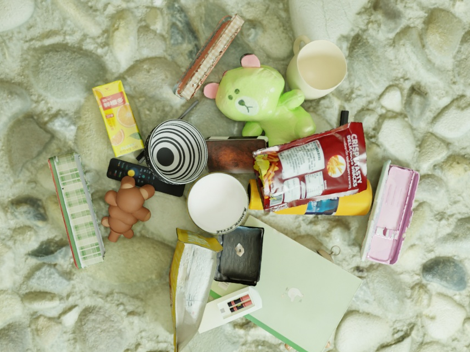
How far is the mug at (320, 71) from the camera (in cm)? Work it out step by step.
Opposite edges: (306, 37), (306, 99)
True span ~ 11.9 cm
Span in the image = 99 - 37 = 62 px
Focal length ~ 510 px
Distance = focal length * true span / span in the image = 510 * 11.9 / 62 = 97.9 cm
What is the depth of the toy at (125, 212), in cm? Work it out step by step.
Opposite edges: (127, 175), (127, 238)
True span ~ 12.0 cm
Span in the image = 238 - 175 = 63 px
Distance = focal length * true span / span in the image = 510 * 12.0 / 63 = 97.1 cm
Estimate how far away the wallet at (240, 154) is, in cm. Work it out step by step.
Opposite edges: (206, 145), (268, 145)
True span ~ 11.7 cm
Span in the image = 268 - 206 = 62 px
Distance = focal length * true span / span in the image = 510 * 11.7 / 62 = 96.2 cm
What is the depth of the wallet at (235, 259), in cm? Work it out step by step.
Opposite edges: (242, 225), (242, 284)
True span ~ 11.5 cm
Span in the image = 284 - 225 = 59 px
Distance = focal length * true span / span in the image = 510 * 11.5 / 59 = 99.4 cm
